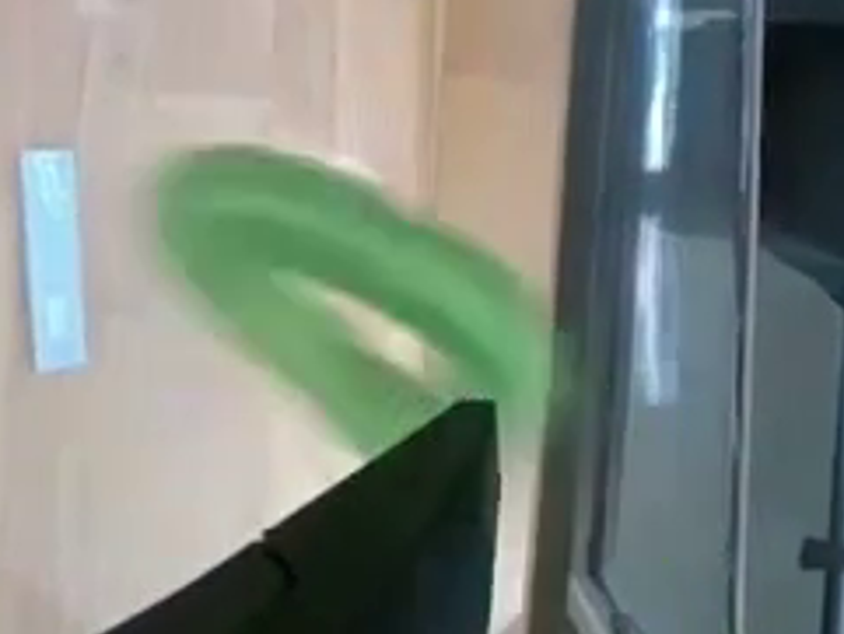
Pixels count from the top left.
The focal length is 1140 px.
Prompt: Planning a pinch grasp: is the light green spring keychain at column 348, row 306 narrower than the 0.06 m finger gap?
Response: yes

